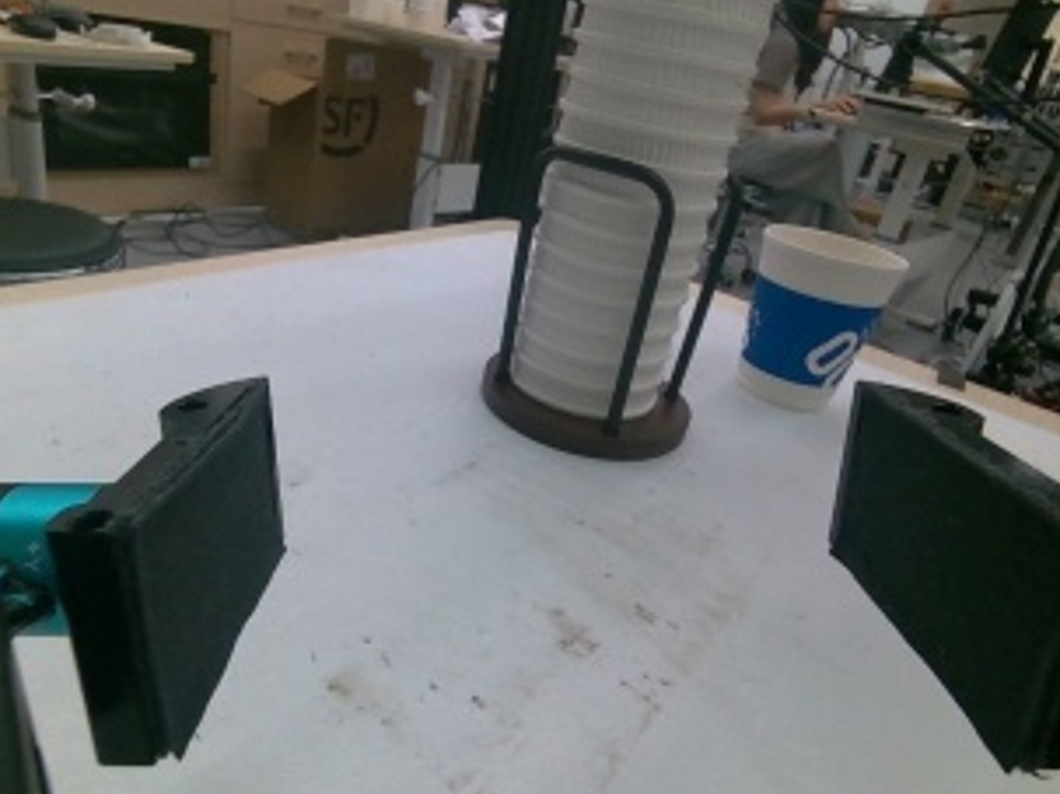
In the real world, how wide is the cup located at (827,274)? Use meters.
0.065 m.

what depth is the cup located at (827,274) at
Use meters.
0.406 m.

